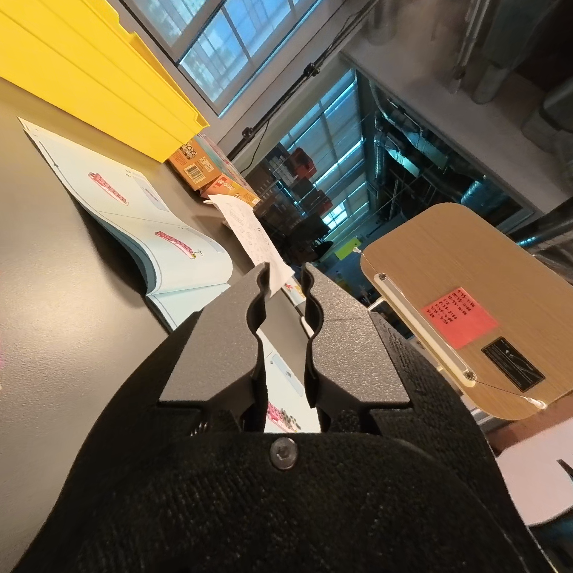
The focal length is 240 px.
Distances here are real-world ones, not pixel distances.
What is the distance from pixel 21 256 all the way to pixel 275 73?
400.0 cm

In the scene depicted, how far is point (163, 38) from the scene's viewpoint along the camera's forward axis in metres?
2.312

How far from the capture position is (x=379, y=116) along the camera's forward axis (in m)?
3.946

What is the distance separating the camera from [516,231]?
9.244 feet

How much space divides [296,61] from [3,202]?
4011mm

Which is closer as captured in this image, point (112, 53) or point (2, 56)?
point (2, 56)

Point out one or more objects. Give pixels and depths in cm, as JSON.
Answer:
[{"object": "open light-blue instruction booklet", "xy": [149, 229], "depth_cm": 21.7}, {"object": "dark table", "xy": [46, 279], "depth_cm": 13.5}, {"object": "yellow bin", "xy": [93, 80], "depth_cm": 25.4}, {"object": "white sheet", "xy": [251, 241], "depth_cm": 40.5}, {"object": "wooden board", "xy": [448, 257], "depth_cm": 43.1}]

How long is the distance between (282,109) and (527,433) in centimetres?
421.5

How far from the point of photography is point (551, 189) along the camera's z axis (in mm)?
2152

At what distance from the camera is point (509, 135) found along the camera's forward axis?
2.294 metres

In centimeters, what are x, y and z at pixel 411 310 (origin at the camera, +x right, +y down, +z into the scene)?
(20.5, 4.0, 39.2)

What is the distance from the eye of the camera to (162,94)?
305 mm

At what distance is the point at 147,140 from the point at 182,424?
1.386 feet

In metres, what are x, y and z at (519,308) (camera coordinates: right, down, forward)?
(0.364, 0.034, 0.376)

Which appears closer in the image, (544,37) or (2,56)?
(2,56)

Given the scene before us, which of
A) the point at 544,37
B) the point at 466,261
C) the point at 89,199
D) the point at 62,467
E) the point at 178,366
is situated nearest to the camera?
the point at 178,366

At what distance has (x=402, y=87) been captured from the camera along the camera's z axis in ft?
8.828

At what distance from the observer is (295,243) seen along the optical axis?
406.7 centimetres
